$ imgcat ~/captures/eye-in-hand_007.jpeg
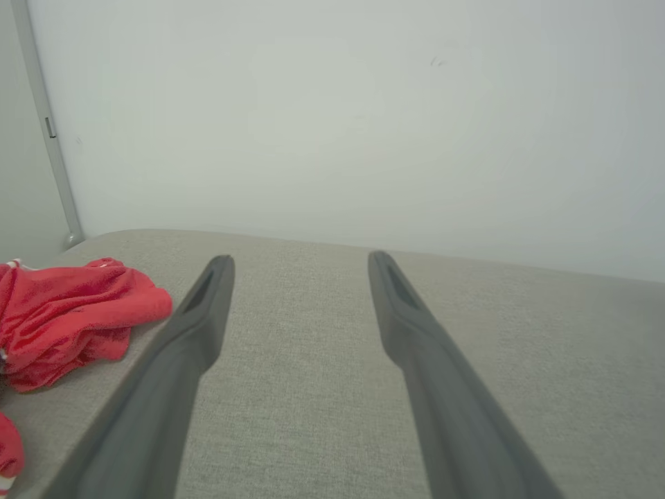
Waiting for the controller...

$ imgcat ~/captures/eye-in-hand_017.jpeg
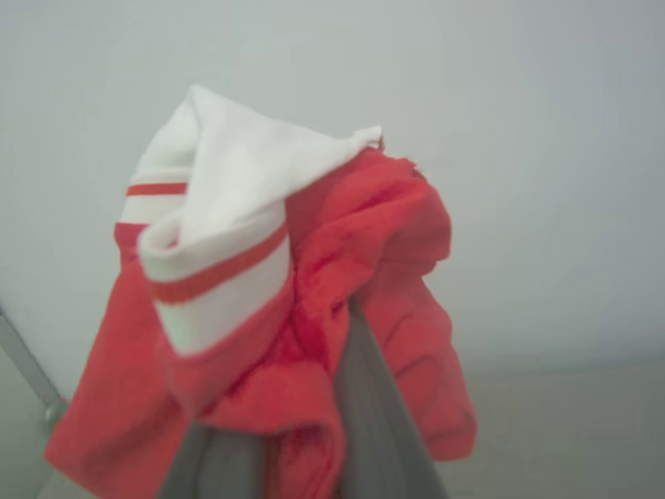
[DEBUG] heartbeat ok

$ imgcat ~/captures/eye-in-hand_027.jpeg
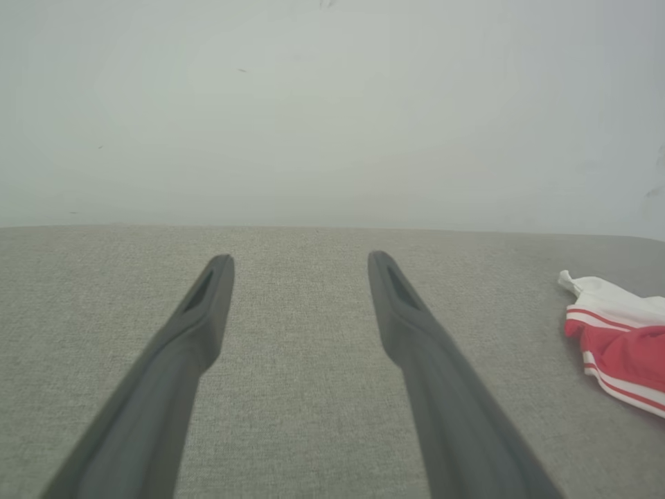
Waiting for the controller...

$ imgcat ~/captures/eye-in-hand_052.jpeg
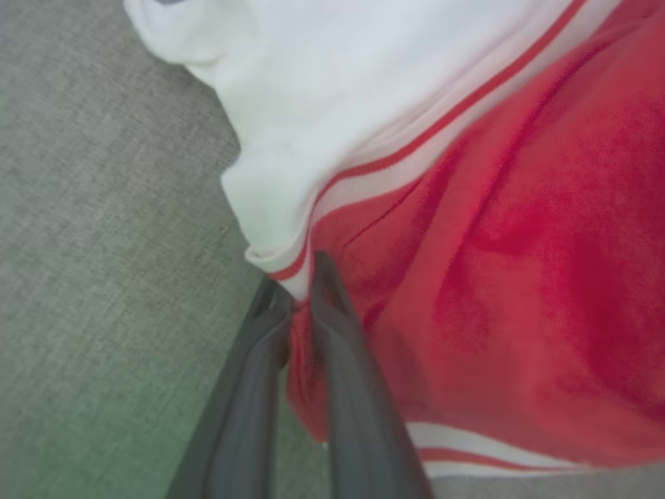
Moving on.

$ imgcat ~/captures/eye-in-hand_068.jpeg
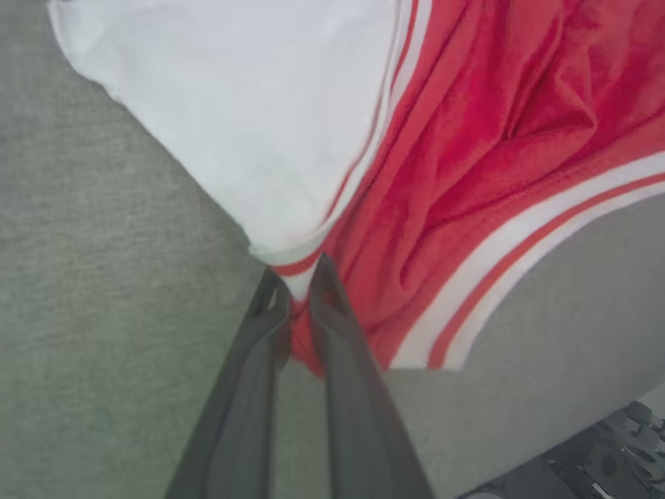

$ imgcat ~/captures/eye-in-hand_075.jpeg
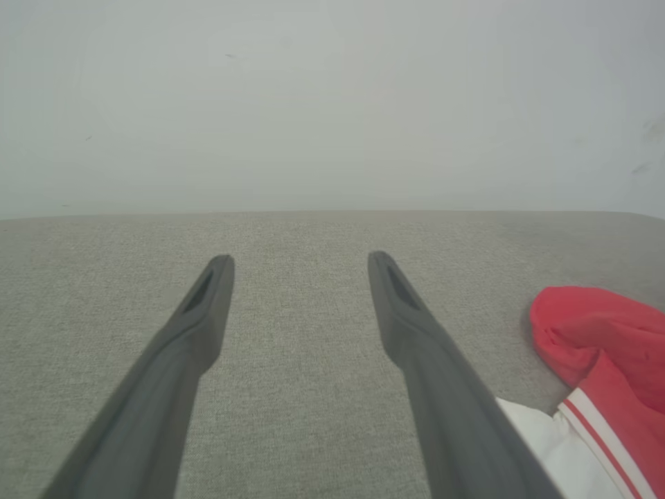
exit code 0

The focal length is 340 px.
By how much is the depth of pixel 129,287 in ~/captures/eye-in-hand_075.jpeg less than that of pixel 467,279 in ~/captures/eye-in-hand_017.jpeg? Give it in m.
0.239m
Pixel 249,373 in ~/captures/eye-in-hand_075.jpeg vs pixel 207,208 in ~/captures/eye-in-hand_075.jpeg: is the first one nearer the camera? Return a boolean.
true
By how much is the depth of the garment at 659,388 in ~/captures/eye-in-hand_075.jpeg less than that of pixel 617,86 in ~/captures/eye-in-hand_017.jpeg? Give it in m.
0.188m
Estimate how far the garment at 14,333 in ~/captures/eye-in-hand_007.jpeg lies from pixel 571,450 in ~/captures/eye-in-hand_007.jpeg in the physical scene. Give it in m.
0.381m
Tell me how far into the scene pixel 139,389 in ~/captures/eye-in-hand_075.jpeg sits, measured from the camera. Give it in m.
0.061m
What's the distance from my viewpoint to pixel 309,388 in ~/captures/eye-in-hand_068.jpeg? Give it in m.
0.123m
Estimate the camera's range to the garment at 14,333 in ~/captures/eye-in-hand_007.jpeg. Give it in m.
0.210m
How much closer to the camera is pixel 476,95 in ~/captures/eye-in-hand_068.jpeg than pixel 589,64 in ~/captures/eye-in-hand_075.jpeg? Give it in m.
0.433m
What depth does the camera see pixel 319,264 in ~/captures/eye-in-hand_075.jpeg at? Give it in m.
0.322m
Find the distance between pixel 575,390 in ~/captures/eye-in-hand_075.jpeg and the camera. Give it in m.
0.225m
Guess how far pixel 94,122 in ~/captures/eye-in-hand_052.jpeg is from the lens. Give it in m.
0.087m
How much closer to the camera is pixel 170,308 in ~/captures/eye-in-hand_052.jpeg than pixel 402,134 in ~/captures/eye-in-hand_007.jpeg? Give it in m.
0.482m
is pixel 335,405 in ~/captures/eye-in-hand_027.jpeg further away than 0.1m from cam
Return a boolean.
true
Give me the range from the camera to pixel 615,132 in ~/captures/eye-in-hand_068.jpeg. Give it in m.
0.164m
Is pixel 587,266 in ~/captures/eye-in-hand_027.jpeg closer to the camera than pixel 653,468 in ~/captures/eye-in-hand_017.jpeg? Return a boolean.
false
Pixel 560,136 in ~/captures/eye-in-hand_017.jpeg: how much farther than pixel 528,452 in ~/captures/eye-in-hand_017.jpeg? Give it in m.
0.064m
